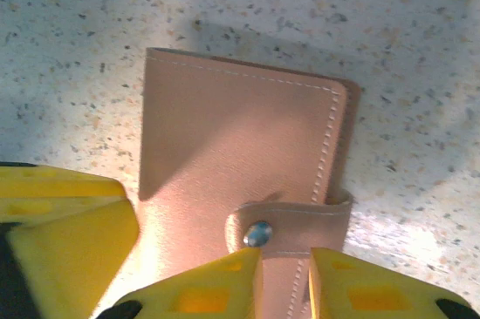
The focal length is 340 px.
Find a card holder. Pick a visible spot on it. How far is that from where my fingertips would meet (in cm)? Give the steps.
Where the fingertips would meet: at (285, 265), depth ≈ 9.3 cm
Card holder: at (245, 141), depth ≈ 11.8 cm
Forward = object depth - fingertip depth = 11.8 - 9.3 = 2.5 cm
Right of the fingertips ≈ -1.3 cm
Down from the fingertips ≈ -3.4 cm
Total distance = sqrt(forward^2 + right^2 + down^2) = sqrt(2.5^2 + (-1.3)^2 + (-3.4)^2) = 4.4 cm
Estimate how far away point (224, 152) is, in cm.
12.0
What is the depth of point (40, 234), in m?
0.079
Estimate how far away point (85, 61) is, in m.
0.145
